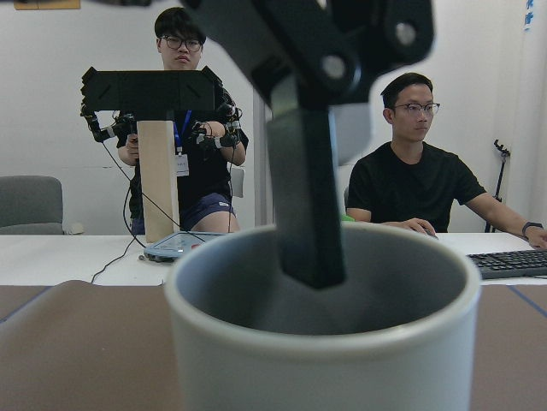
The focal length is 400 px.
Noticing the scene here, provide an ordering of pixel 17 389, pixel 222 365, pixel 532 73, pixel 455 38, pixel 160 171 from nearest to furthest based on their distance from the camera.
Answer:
pixel 222 365 < pixel 17 389 < pixel 160 171 < pixel 532 73 < pixel 455 38

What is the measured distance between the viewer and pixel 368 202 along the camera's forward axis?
1.601 metres

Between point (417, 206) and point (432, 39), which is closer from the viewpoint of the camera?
point (432, 39)

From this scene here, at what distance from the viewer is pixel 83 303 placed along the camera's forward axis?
0.630 meters

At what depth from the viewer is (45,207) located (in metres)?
2.033

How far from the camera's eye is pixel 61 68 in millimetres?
2409

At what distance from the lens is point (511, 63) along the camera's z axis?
7.803 feet

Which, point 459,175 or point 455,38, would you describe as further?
point 455,38

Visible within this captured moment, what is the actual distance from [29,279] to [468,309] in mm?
1142

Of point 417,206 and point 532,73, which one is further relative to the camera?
point 532,73

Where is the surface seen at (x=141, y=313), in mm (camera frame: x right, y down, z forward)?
(-201, 165, 596)

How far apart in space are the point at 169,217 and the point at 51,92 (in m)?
1.716

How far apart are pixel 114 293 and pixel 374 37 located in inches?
26.26

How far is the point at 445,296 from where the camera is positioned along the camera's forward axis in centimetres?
11.8

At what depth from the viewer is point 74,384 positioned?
17.04 inches

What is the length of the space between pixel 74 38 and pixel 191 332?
9.111 feet

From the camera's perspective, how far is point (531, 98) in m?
2.114

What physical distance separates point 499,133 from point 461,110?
0.908 feet

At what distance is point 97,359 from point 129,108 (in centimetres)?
92.1

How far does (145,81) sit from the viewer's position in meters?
1.210

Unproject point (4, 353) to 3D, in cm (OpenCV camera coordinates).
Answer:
(-33.9, 18.7, 49.4)

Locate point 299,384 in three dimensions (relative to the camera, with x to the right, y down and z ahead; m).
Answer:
(0.005, 0.036, 0.078)

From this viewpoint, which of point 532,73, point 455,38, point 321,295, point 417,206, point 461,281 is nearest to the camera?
point 461,281
